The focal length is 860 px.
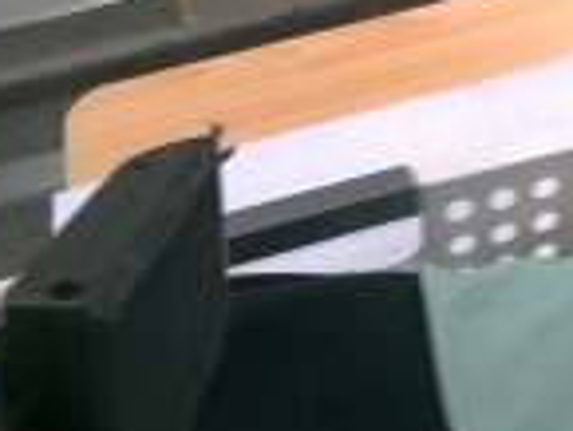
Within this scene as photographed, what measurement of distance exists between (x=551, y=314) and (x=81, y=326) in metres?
0.189

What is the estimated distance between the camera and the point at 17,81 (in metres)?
1.487

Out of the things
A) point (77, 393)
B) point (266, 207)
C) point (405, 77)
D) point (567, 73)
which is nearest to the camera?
point (77, 393)

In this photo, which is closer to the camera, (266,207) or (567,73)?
(266,207)

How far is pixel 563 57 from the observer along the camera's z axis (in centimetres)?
44.3

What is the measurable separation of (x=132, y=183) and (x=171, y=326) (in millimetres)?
16

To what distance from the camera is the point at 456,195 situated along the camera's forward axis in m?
0.269

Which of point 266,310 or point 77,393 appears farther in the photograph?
point 266,310

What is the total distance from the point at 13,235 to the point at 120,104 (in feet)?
2.721

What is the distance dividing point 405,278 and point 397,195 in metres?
0.034

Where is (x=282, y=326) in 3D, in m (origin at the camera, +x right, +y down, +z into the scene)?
(0.000, 0.029, 0.231)

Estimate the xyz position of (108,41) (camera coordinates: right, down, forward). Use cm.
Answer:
(-30.1, -30.3, 151.5)

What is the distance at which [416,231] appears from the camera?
11.37 inches

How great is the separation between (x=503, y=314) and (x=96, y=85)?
1295mm

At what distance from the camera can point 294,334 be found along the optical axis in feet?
0.755

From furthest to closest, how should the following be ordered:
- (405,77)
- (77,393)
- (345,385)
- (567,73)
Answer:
(405,77) > (567,73) > (345,385) > (77,393)

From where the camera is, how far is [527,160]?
0.265 metres

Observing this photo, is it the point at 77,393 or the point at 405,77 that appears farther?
the point at 405,77

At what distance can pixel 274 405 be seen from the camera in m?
0.222

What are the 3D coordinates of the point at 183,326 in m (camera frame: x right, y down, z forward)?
(-0.010, 0.011, 0.087)

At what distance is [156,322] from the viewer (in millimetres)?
79

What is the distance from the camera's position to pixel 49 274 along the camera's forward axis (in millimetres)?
74
